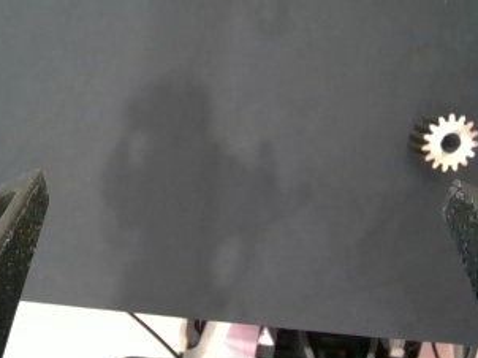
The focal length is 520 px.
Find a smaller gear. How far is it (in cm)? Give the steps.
Location: (445, 137)
Opposite edges: (415, 150), (475, 138)
Span in the image = √((475 − 415)² + (150 − 138)²) = 61 px
True span ≈ 4.4 cm
Depth = focal length × true span / span in the image = 520 × 4.4 / 61 = 37.5 cm
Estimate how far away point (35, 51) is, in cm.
37.4
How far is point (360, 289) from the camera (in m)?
0.431
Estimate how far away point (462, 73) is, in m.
0.389
